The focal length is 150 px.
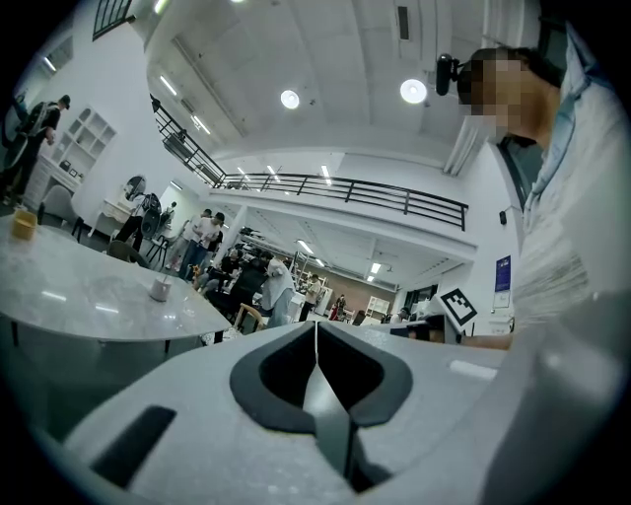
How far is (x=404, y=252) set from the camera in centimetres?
367.3

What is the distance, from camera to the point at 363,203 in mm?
3241

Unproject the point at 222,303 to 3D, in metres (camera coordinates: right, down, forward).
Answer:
(-1.198, 0.714, 1.671)

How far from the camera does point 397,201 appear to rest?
299.4 centimetres

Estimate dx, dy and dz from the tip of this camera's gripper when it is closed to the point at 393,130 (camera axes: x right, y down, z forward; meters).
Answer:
(2.379, -3.630, 3.410)

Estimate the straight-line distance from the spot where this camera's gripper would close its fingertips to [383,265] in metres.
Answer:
4.621

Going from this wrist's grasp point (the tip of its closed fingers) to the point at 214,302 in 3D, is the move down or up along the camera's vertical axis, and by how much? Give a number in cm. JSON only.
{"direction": "down", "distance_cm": 64.1}

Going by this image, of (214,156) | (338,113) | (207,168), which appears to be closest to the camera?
(338,113)

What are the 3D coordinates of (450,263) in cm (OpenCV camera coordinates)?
(311.8, 36.8, 274.6)

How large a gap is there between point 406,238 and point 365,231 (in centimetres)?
79.7

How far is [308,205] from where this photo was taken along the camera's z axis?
3.297 m

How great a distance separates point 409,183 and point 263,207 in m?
3.767

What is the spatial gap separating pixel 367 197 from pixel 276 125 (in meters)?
4.978

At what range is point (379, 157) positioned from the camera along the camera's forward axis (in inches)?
145.97

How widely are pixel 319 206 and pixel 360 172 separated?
5.528 feet

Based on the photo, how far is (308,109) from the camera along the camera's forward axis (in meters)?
3.969

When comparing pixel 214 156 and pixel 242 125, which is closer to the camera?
pixel 242 125

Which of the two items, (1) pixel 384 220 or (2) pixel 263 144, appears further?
(2) pixel 263 144

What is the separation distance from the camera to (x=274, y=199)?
361.1 cm

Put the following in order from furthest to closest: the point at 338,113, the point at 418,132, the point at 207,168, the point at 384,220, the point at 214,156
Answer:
the point at 214,156, the point at 207,168, the point at 338,113, the point at 418,132, the point at 384,220

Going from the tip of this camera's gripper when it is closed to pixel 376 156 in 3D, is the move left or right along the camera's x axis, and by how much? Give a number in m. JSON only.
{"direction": "right", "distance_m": 1.755}

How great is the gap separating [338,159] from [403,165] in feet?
9.988

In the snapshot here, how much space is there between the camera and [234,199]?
4.183 metres

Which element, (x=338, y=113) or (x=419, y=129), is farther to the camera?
(x=338, y=113)

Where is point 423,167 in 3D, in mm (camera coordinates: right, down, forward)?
(2923, -2191, 3214)

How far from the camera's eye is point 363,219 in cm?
286.7

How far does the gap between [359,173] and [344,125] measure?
2.116 metres
